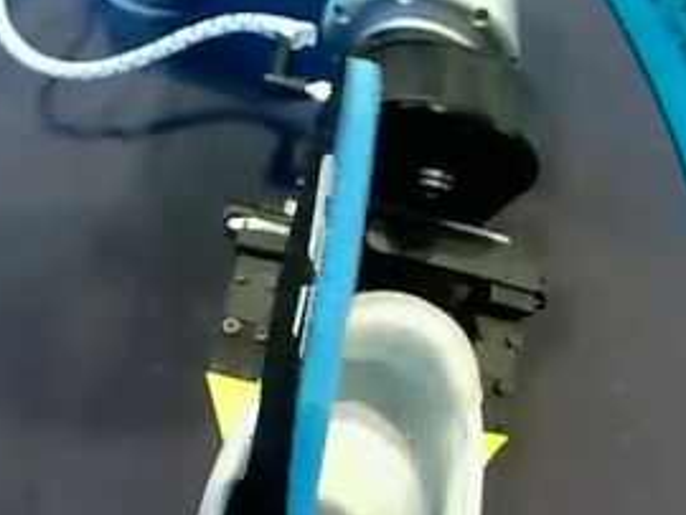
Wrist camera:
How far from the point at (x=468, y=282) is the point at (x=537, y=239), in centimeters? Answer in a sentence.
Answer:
distance from the point at (x=537, y=239) to the point at (x=468, y=282) is roughly 10.3 cm
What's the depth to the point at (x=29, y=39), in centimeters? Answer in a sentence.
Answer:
The distance between the lens and the point at (x=29, y=39) is 34.5 cm.
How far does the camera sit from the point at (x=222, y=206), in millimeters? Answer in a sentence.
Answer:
Looking through the camera, the point at (x=222, y=206) is about 283 mm away.
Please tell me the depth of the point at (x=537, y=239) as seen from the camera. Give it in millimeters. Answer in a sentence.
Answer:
Measured from the camera, the point at (x=537, y=239) is 291 mm away.
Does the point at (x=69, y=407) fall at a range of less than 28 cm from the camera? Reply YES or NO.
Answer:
YES
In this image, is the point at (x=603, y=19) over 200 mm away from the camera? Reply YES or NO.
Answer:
YES
